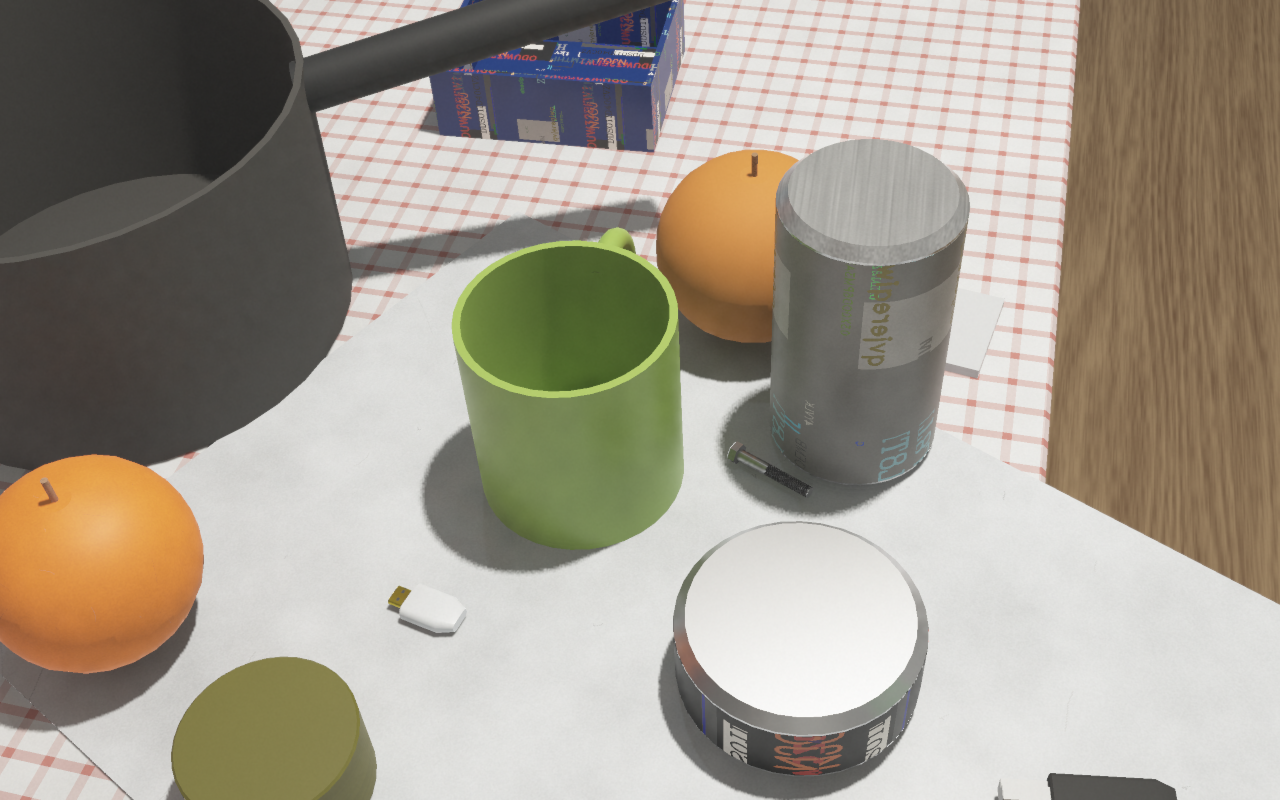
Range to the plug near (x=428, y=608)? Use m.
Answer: 0.511 m or so.
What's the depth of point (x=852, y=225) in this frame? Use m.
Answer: 0.468 m.
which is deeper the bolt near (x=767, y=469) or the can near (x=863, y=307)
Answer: That's the bolt.
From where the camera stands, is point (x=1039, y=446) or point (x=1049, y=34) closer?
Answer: It looks like point (x=1039, y=446) is nearer.
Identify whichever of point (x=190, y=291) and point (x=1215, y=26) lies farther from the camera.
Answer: Point (x=1215, y=26), I'd say.
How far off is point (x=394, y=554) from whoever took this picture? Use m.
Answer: Close to 0.537 m.
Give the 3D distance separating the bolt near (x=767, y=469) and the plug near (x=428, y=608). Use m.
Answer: ~0.141 m
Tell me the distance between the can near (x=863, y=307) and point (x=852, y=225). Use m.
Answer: Roughly 0.028 m in a straight line.
